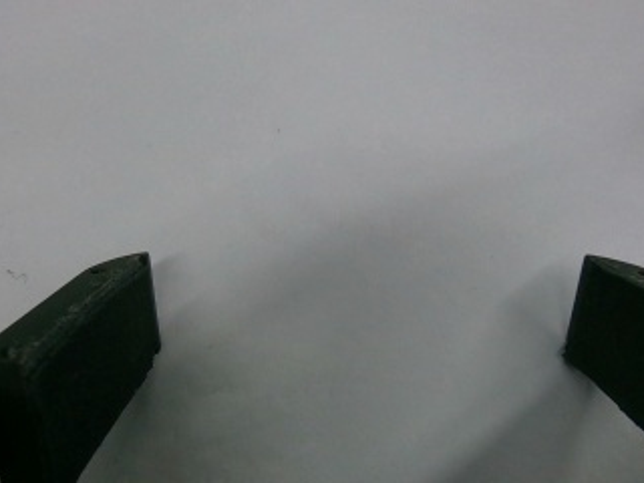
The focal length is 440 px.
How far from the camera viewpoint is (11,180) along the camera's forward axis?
0.122m

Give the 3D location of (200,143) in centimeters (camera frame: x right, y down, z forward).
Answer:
(-3.5, -2.8, 12.7)

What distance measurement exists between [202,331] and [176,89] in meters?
0.078

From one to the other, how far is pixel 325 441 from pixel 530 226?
0.244 feet

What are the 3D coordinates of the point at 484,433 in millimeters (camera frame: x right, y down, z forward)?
(35, 41, 92)

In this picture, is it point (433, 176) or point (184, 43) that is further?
point (184, 43)

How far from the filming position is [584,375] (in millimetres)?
97

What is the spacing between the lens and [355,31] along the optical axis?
0.147 meters

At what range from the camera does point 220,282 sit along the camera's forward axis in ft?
0.355

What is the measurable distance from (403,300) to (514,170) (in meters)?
0.051

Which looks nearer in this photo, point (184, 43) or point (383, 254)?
point (383, 254)

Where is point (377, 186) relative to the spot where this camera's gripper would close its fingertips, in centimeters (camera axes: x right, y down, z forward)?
(0.5, -2.3, 0.6)

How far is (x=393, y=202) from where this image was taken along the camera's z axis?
0.385ft

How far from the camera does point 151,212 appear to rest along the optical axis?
0.384 ft

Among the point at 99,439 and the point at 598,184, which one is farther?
the point at 598,184

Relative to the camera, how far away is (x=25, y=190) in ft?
0.396

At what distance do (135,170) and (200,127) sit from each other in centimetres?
2.2

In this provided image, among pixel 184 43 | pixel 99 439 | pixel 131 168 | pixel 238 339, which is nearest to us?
pixel 99 439

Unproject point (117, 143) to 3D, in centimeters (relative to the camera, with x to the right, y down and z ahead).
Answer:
(-6.0, -2.8, 12.7)

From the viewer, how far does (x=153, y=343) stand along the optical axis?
0.099m

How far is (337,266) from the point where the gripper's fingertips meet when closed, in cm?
0.8

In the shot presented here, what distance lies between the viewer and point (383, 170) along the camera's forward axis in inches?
4.80

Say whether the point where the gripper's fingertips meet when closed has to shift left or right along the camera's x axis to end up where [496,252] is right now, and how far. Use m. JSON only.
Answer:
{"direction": "right", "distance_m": 0.034}

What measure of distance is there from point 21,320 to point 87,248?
53 mm

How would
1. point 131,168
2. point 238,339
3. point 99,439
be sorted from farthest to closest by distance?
point 131,168 → point 238,339 → point 99,439

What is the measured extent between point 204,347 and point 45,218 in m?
0.058

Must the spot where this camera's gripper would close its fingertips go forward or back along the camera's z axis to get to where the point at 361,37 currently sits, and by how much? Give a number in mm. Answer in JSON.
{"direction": "forward", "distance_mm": 32}
